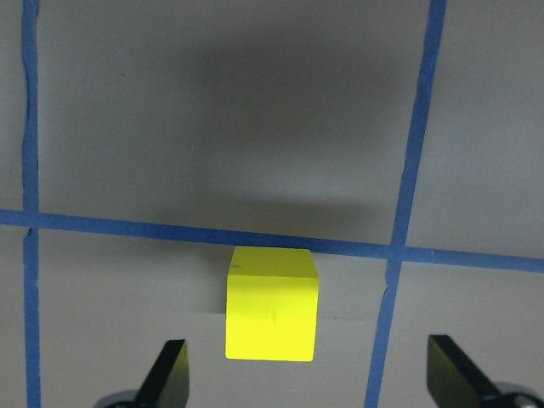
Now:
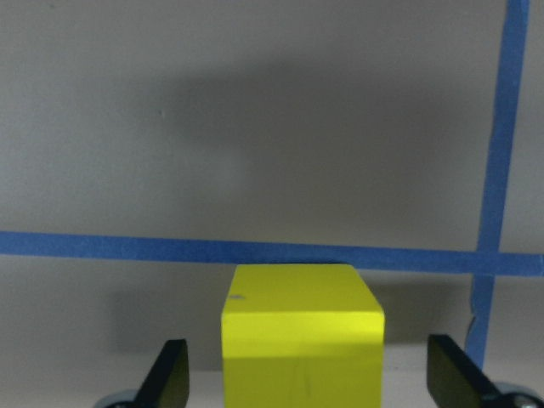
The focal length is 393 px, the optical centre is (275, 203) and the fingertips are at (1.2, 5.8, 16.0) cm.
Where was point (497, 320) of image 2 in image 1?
[402, 290]
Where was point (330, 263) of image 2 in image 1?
[295, 248]
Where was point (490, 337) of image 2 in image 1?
[397, 301]
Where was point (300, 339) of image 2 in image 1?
[271, 292]
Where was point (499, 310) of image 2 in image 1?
[404, 284]
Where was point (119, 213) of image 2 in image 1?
[160, 208]
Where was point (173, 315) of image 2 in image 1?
[194, 278]
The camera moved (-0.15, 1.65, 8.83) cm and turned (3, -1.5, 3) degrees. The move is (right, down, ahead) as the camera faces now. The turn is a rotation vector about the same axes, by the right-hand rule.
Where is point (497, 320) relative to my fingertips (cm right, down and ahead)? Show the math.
In image 1: (402, 290)
Lens distortion: small
Corrected for the turn = (402, 290) rotated by (-3, 1.5, -3) degrees = (420, 306)
Disparity in x = 420 - 497 = -77 px
Pixels from centre = 420 - 275 = 145 px
Depth = (focal length * move right - pixels from centre * move ahead) / disparity = (393 * (-0.15) - 145 * 8.83) / (-77) = (-58.95 - 1280.35) / (-77) = -1339.3 / (-77) = 17.4 cm
Right of the camera = (x - centre x) * depth / focal length = (497 - 275) * 17.4 / 393 = 9.8 cm
Down from the camera = (y - centre y) * depth / focal length = (320 - 203) * 17.4 / 393 = 5.2 cm
Offset = (right, down, depth) - fingertips = (9.8, 5.2, 17.4) - (1.2, 5.8, 16.0) = (8.6, -0.6, 1.4) cm
Is that point where the fingertips would close? no
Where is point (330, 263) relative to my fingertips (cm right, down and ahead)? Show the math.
In image 1: (295, 248)
Lens distortion: small
Corrected for the turn = (295, 248) rotated by (-3, 1.5, -3) degrees = (308, 268)
Disparity in x = 308 - 330 = -22 px
Pixels from centre = 308 - 275 = 33 px
Depth = (focal length * move right - pixels from centre * move ahead) / disparity = (393 * (-0.15) - 33 * 8.83) / (-22) = (-58.95 - 291.39) / (-22) = -350.34 / (-22) = 15.9 cm
Right of the camera = (x - centre x) * depth / focal length = (330 - 275) * 15.9 / 393 = 2.2 cm
Down from the camera = (y - centre y) * depth / focal length = (263 - 203) * 15.9 / 393 = 2.4 cm
Offset = (right, down, depth) - fingertips = (2.2, 2.4, 15.9) - (1.2, 5.8, 16.0) = (1.0, -3.4, -0.1) cm
Is that point where the fingertips would close? no
